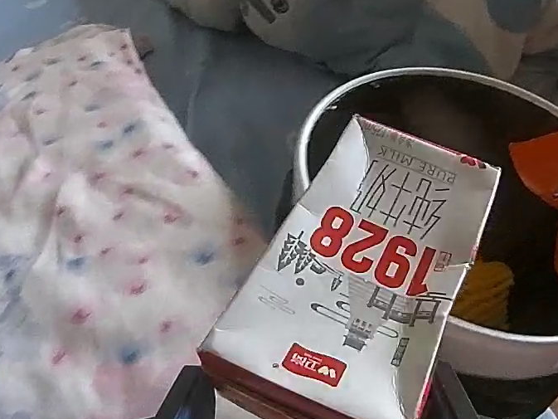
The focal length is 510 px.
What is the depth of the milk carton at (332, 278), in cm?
11.9
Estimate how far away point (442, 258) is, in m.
0.12
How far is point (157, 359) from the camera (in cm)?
19.0
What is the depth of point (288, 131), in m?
0.41
